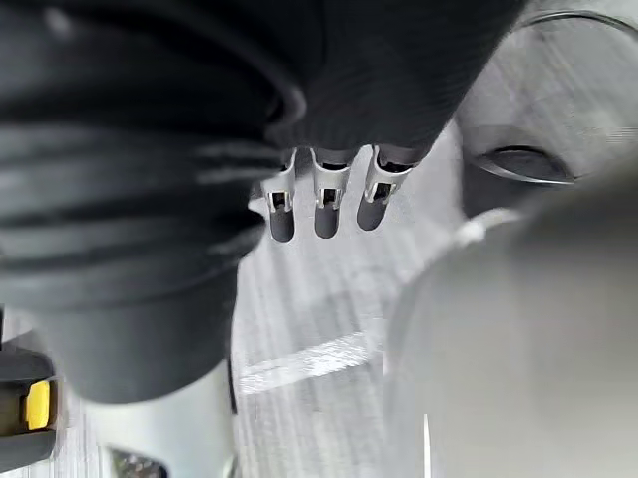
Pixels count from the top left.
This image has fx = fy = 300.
Relative to the camera, point (513,159) sits at a depth of 21.8 inches.
Comparing how far point (347,109) and point (600,70) are from the camera, the nearer is point (347,109).
Of point (434,217) and point (393,172), the more remote from the camera is point (434,217).
The camera sees point (312,322) at a depth of 25.3 inches.
The distance between the lens and point (570,284) is 6.7 inches.
